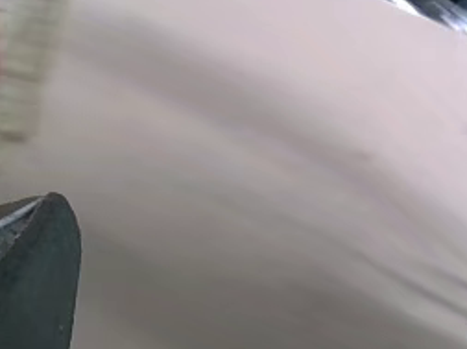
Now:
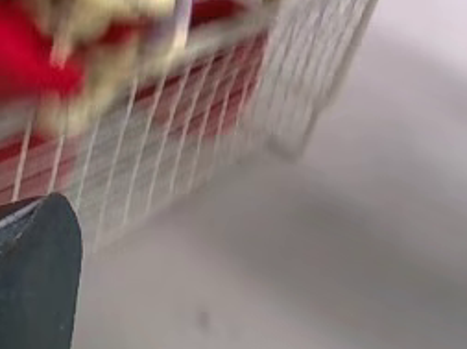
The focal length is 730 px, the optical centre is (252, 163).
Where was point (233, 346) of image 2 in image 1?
out of view
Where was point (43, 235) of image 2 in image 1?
on the gripper
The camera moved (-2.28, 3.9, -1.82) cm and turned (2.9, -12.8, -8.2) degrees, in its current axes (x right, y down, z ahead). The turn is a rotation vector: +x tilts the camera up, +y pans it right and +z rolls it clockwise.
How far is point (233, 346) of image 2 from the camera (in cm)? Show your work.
Same point in image 1: out of view, so can't triangulate
Estimated depth ≈ 24.5 cm
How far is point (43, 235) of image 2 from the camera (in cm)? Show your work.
Same point in image 1: it moves with the camera, so can't triangulate
Estimated depth ≈ 8.3 cm
